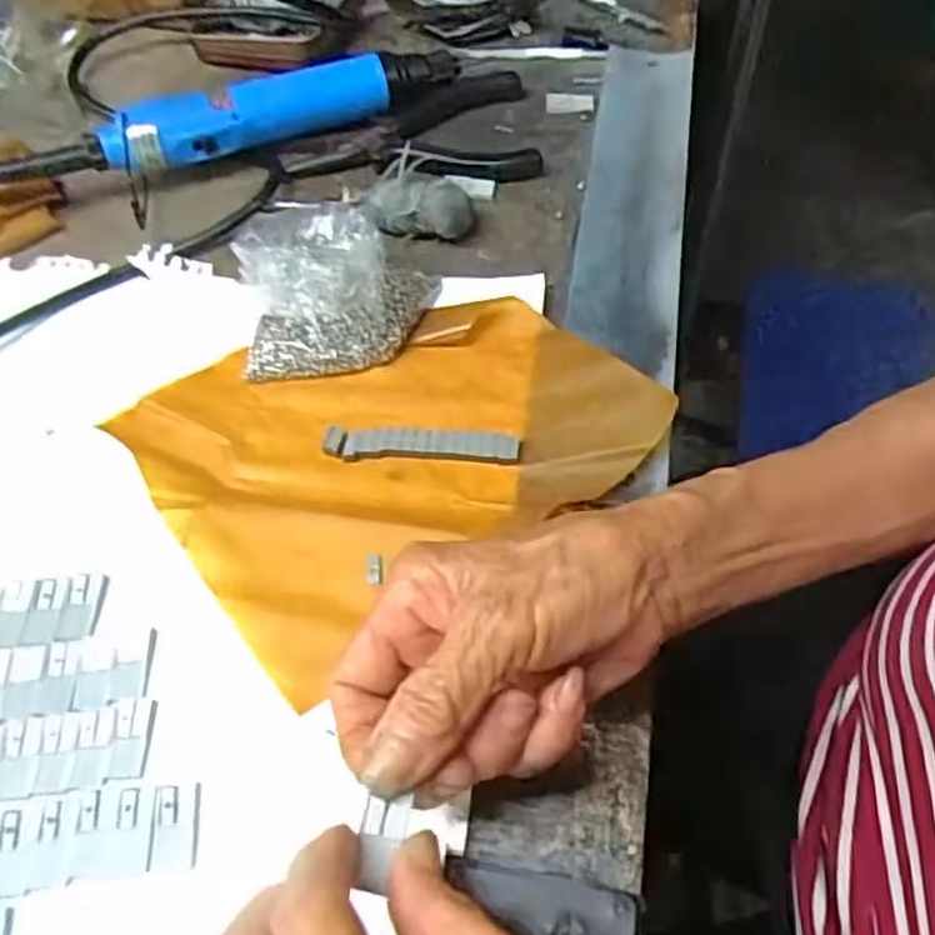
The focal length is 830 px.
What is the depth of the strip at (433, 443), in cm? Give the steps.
Edges: (322, 444), (521, 446)
True size ≈ 8.6 cm
Size in the image = √((521 - 322)² + (446 - 444)²) = 199 px
Depth = focal length × true size / size in the image = 830 × 8.6 / 199 = 35.9 cm
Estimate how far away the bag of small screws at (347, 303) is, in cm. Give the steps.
Edges: (242, 281), (437, 282)
True size ≈ 9.3 cm
Size in the image = √((437 - 242)² + (282 - 281)²) = 195 px
Depth = focal length × true size / size in the image = 830 × 9.3 / 195 = 39.6 cm
